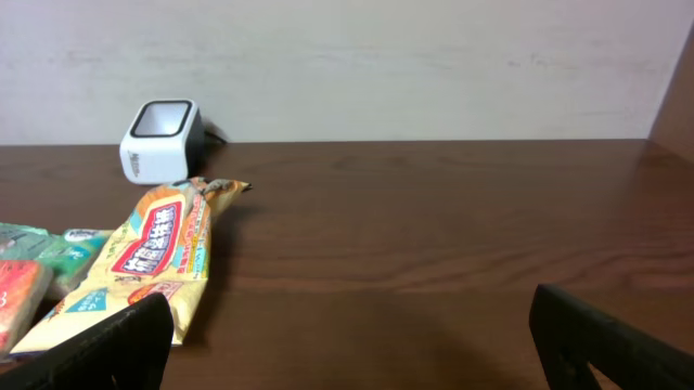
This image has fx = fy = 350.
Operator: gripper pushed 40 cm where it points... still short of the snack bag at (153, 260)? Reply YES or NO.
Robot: NO.
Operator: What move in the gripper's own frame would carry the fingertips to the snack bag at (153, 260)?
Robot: Left by 6.6 in, down by 4.3 in, forward by 7.1 in.
